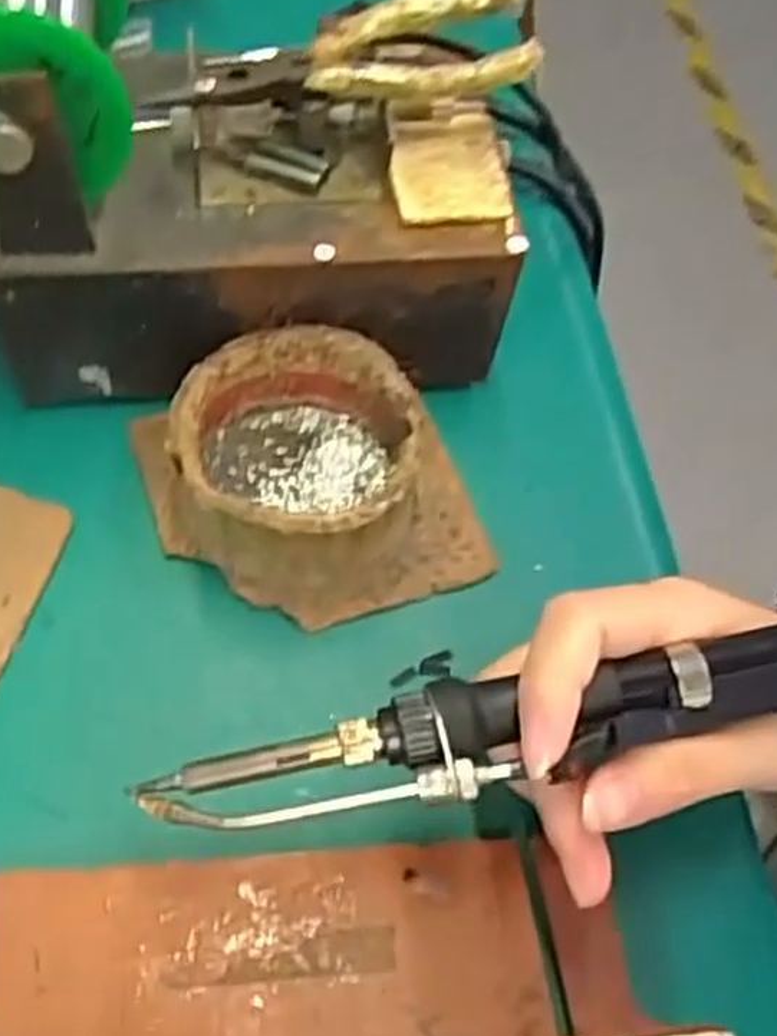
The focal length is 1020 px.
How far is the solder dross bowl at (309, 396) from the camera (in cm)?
35.0
